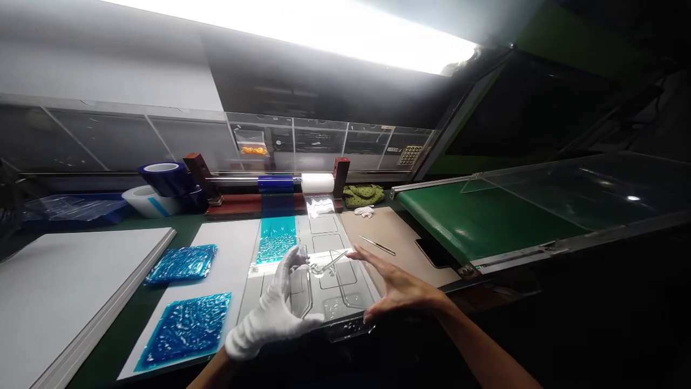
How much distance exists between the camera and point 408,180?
3.368 ft

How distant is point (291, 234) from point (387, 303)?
51.9cm

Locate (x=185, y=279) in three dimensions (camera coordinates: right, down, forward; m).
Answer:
(-0.452, 0.325, 0.480)

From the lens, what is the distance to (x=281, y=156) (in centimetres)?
74.6

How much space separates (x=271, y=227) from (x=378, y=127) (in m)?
0.72

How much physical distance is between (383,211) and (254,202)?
633 millimetres

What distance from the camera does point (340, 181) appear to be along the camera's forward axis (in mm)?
738

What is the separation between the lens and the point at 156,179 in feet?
2.00

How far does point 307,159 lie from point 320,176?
0.19 meters

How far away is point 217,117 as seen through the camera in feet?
1.86

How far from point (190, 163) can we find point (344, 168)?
52.9 cm

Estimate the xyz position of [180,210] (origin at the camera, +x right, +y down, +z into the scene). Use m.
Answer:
(-0.689, 0.091, 0.708)

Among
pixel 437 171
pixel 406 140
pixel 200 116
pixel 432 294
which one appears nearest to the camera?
pixel 432 294

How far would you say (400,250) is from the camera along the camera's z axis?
671mm

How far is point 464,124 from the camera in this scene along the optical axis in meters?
0.92

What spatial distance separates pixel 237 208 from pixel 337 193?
17.19 inches

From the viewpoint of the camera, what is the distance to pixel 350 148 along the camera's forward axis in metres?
0.77

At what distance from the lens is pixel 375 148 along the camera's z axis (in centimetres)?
81.8

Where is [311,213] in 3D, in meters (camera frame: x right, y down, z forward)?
(-0.125, 0.103, 0.683)

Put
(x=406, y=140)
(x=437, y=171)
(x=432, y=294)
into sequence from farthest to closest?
(x=437, y=171)
(x=406, y=140)
(x=432, y=294)

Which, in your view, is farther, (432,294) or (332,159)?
(332,159)

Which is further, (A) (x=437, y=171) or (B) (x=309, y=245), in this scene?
(A) (x=437, y=171)
